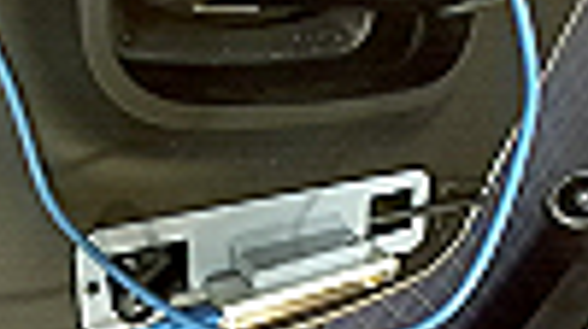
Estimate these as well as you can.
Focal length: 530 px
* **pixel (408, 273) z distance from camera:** 342 mm
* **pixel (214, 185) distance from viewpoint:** 244 mm
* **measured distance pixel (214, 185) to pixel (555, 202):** 1038 mm
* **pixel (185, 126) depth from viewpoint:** 205 mm
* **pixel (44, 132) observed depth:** 196 mm
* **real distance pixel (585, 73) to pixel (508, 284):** 457 mm
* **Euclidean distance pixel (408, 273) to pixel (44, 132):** 239 mm
